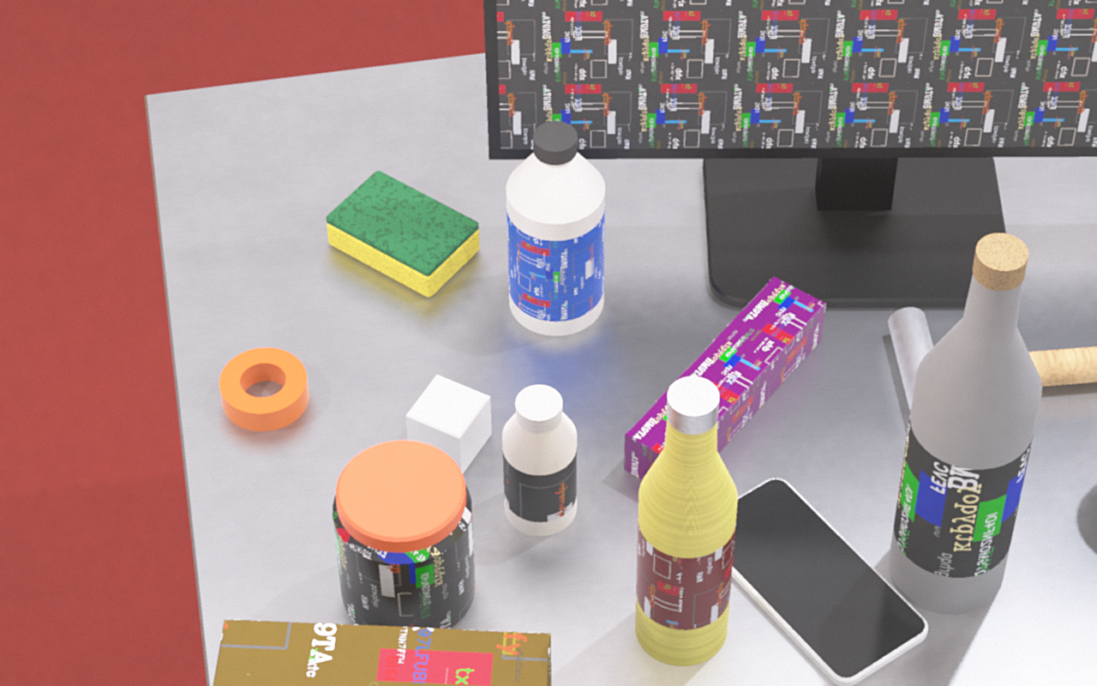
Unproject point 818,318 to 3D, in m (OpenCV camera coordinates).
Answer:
(0.190, -0.017, 1.810)

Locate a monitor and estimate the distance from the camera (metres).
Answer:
(811, 123), 1.829 metres

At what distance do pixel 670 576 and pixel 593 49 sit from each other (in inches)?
15.72

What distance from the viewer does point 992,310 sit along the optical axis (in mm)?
1493

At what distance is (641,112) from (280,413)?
0.331 meters

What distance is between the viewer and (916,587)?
1.669 metres

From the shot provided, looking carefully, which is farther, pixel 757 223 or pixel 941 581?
pixel 757 223

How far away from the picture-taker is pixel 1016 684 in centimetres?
164.0

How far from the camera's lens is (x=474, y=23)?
117.56 inches

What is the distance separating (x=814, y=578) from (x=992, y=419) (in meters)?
0.207

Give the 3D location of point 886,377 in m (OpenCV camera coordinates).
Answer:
(0.238, 0.024, 1.813)

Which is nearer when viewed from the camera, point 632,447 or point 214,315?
point 632,447

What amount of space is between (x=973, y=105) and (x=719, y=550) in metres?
0.429

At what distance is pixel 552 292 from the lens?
180.8 cm

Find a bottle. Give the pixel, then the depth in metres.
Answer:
(555, 235), 1.765 metres

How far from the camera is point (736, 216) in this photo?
6.251 ft

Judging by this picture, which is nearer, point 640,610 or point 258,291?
point 640,610

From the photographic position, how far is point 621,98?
1.811 metres

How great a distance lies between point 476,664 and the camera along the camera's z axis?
1568 mm
